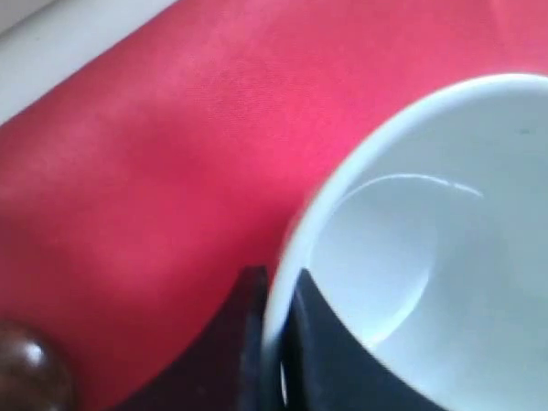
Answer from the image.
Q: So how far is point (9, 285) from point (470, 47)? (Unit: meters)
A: 0.175 m
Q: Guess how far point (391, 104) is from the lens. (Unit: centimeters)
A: 16.1 cm
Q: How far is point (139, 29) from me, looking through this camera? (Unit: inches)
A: 5.4 in
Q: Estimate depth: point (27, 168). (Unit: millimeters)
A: 130 mm
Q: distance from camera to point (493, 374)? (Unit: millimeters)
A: 153 mm
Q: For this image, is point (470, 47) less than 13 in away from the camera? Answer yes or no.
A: yes
